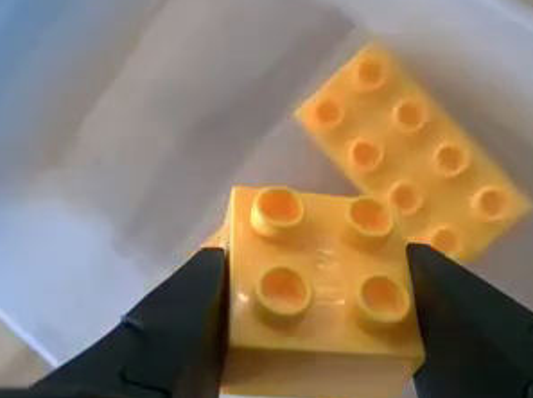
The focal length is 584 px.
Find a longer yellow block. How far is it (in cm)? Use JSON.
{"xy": [413, 158], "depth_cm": 16.3}
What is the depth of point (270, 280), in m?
0.090
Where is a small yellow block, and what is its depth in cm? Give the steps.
Pixel: (316, 289)
Edges: (230, 293), (411, 297)
Size in pixels = √((411 − 230)² + (297 − 293)²) = 181 px
Physical size ≈ 2.8 cm
Depth = focal length × physical size ÷ size in pixels = 584 × 2.8 ÷ 181 = 9.0 cm
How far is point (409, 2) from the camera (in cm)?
18.6
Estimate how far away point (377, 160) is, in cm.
16.3
